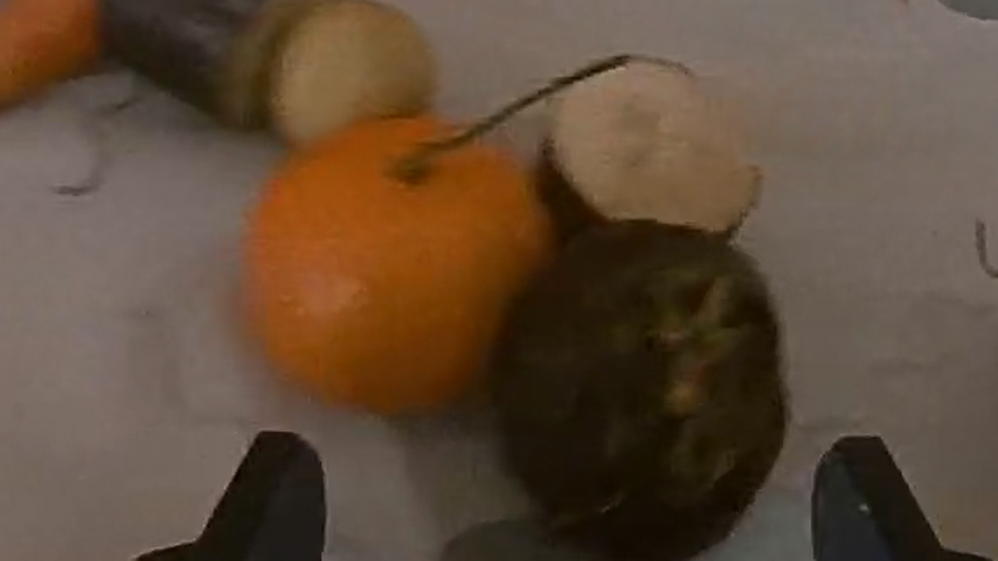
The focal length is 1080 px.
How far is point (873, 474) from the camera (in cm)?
10.3
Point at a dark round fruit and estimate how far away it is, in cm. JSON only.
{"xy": [637, 359], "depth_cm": 12.3}
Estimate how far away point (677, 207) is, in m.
0.155
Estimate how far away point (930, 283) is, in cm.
18.5
